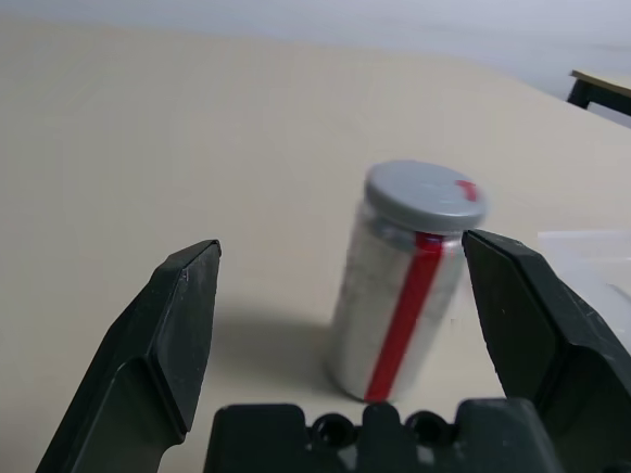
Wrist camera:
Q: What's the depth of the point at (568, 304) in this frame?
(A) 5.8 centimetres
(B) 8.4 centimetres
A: B
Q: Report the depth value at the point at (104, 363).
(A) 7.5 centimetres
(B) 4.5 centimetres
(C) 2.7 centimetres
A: A
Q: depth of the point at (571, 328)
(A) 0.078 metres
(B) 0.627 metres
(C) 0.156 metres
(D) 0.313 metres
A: A
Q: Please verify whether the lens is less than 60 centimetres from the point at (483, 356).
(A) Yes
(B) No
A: A
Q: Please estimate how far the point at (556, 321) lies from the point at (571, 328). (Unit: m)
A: 0.003 metres
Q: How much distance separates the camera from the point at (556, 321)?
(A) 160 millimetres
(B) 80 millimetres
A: B
